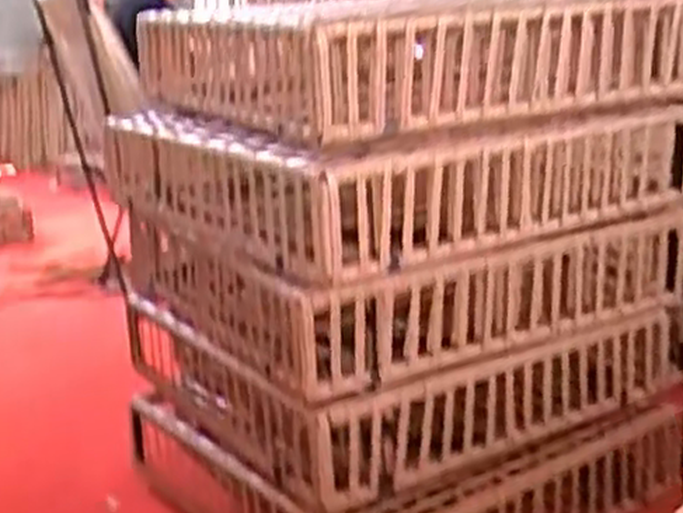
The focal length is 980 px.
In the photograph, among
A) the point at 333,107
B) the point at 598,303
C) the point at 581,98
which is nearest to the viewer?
the point at 333,107

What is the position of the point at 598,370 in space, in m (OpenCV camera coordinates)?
(0.365, 0.162, 1.419)

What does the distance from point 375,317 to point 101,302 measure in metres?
1.660

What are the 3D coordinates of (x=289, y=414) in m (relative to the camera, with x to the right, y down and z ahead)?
(-0.066, 0.199, 1.237)

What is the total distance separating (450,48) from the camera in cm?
112.9

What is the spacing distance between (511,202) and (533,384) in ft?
0.980

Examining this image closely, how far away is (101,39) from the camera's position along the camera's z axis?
2525mm

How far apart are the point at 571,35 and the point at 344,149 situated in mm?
323

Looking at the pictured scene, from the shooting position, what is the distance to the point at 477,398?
130.5 cm

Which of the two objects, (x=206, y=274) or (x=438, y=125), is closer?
(x=438, y=125)

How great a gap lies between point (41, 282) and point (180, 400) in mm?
1333

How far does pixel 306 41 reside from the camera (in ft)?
3.413

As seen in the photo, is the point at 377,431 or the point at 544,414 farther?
the point at 544,414

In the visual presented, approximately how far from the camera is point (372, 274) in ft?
3.648

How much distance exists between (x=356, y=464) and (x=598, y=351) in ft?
1.353

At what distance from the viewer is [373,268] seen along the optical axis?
1.104 m

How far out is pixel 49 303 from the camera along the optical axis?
2670 mm

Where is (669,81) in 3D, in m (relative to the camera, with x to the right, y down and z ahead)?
(0.433, -0.231, 1.304)

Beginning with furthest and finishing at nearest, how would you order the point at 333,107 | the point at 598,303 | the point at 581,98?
the point at 598,303
the point at 581,98
the point at 333,107

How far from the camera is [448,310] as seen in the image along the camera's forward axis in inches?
49.54

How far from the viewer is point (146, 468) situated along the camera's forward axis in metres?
1.598

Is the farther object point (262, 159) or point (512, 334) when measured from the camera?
point (512, 334)

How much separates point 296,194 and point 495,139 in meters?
0.260
